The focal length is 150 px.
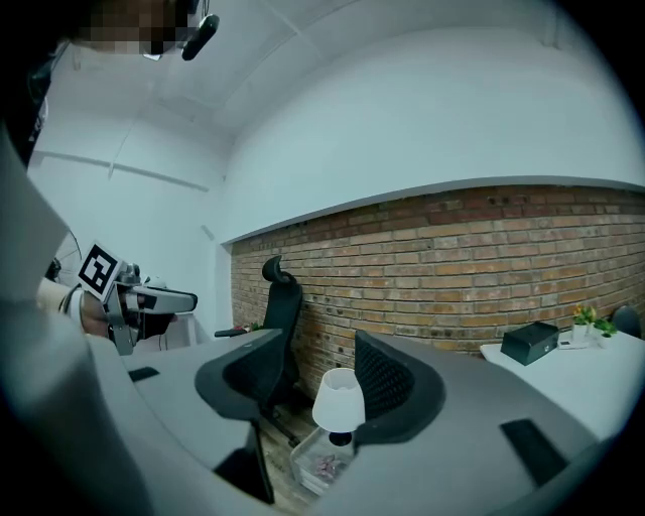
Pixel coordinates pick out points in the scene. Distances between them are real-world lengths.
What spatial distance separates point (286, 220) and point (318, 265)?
1.219ft

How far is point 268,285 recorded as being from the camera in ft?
4.192

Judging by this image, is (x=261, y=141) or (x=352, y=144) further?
(x=261, y=141)

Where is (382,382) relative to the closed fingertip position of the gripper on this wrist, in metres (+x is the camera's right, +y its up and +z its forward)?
(0.041, -0.017, -0.040)

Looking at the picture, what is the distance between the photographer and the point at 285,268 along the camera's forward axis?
3.828 feet

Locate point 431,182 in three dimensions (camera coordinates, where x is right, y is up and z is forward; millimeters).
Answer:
(458, 300, 519)

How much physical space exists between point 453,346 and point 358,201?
832mm

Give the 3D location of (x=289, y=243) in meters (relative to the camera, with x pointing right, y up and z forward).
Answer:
(-0.241, 0.092, 1.168)

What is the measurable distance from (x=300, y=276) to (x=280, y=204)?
54.0cm

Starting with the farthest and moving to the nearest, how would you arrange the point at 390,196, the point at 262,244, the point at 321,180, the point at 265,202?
the point at 262,244, the point at 265,202, the point at 321,180, the point at 390,196

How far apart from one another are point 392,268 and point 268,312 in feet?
3.009

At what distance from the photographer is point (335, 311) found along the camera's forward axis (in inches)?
34.84

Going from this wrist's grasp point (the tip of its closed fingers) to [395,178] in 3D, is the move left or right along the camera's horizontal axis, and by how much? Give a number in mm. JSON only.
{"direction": "right", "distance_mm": 343}

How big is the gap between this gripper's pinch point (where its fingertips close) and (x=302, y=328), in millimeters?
1026

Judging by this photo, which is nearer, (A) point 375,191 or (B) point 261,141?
(A) point 375,191

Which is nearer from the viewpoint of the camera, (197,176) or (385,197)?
(385,197)

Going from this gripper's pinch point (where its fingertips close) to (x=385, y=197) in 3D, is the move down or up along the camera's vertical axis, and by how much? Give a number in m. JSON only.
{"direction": "up", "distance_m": 0.330}

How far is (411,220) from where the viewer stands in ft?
2.254

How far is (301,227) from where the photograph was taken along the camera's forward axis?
3.633 feet

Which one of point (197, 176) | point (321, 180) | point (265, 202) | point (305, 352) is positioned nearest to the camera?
point (321, 180)

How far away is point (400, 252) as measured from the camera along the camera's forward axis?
2.323 ft

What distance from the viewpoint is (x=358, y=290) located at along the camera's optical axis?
818 mm

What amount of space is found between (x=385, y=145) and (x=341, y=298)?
86.5 centimetres

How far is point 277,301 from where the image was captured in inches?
40.65

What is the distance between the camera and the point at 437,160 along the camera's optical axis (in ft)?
1.646

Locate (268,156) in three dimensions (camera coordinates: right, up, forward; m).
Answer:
(-0.493, 0.930, 1.261)

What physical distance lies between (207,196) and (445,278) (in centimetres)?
247.2
